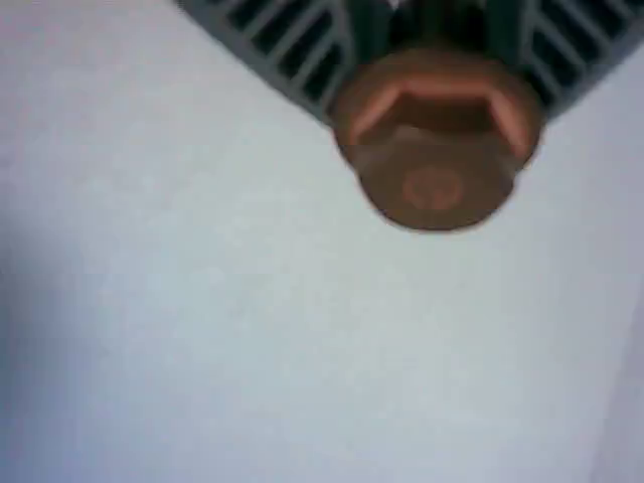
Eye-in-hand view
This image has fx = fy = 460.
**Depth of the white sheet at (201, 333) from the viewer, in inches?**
11.0 in

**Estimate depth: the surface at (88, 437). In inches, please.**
10.6 in

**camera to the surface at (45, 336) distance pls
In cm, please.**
28.0 cm

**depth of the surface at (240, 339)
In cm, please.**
28.0 cm

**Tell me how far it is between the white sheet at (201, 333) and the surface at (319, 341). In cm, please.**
7.2 cm

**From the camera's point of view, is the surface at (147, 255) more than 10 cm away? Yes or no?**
Yes

